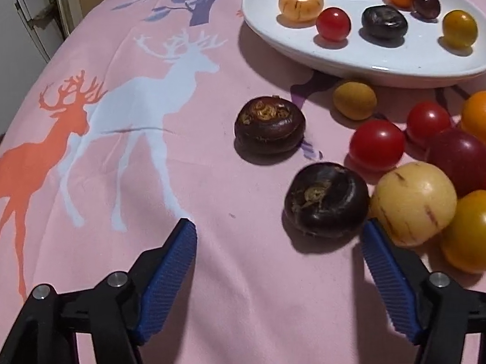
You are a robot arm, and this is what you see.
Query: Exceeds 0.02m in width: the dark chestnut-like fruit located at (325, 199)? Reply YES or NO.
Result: YES.
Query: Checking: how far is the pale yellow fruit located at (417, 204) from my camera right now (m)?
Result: 0.101m.
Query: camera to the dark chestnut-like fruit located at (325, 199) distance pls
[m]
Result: 0.124m.
